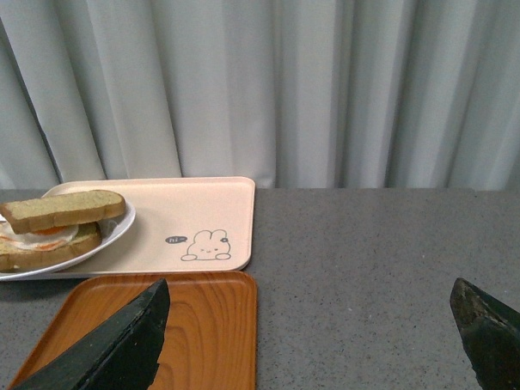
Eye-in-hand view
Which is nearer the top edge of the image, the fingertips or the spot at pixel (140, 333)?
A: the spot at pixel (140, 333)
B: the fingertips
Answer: B
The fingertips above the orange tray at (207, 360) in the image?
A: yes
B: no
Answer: A
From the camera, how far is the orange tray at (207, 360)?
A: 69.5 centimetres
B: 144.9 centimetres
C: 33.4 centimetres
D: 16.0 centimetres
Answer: C
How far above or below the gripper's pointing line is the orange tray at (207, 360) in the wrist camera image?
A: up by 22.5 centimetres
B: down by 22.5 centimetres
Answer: B
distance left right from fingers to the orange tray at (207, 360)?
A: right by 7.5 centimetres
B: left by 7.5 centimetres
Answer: B
